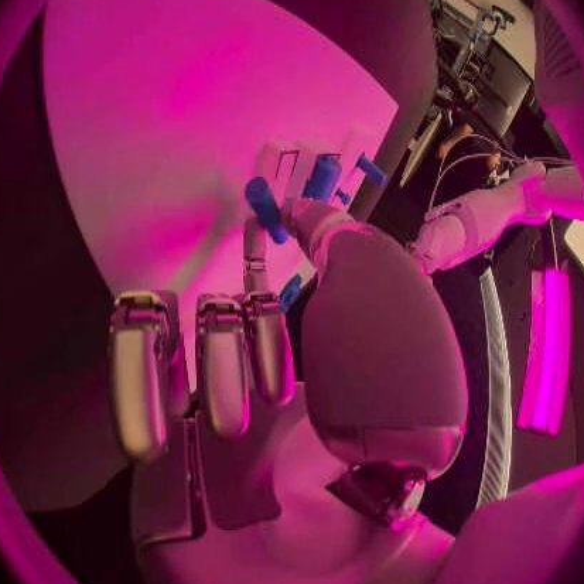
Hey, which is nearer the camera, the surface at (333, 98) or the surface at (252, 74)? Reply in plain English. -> Of the two, the surface at (333, 98) and the surface at (252, 74), the one nearest the camera is the surface at (252, 74).
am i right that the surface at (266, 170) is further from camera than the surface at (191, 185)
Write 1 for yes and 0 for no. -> 1
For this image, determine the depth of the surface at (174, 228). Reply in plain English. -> The distance from the camera to the surface at (174, 228) is 94 millimeters.
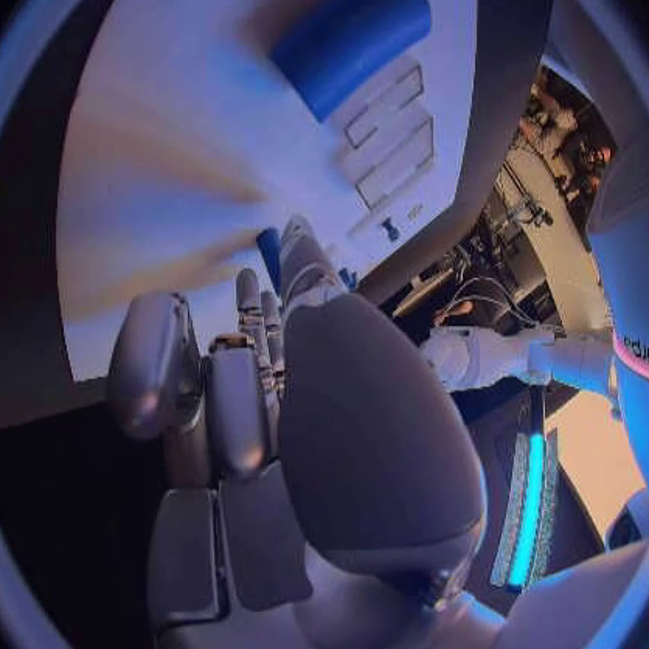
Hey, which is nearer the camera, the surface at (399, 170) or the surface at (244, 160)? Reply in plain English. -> Of the two, the surface at (399, 170) and the surface at (244, 160), the one nearest the camera is the surface at (244, 160).
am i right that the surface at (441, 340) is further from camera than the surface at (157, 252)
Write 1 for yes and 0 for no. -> 1
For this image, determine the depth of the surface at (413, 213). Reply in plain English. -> The distance from the camera to the surface at (413, 213) is 244 millimeters.
